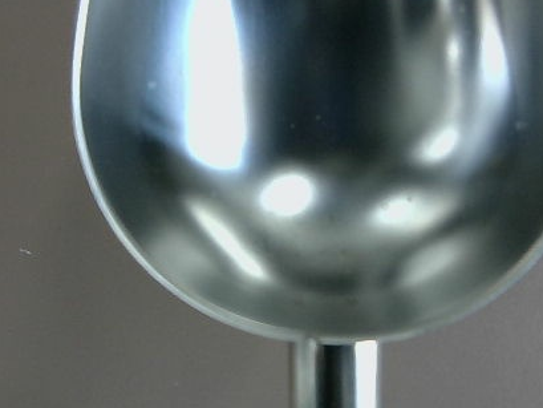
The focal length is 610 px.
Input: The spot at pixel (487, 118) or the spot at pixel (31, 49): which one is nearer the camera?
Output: the spot at pixel (487, 118)
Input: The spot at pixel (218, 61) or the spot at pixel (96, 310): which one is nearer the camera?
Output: the spot at pixel (218, 61)
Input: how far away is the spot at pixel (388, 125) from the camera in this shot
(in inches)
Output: 5.4 inches
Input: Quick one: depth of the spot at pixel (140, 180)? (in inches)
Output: 5.2 inches
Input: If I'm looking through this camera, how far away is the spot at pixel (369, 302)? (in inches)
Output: 4.9 inches
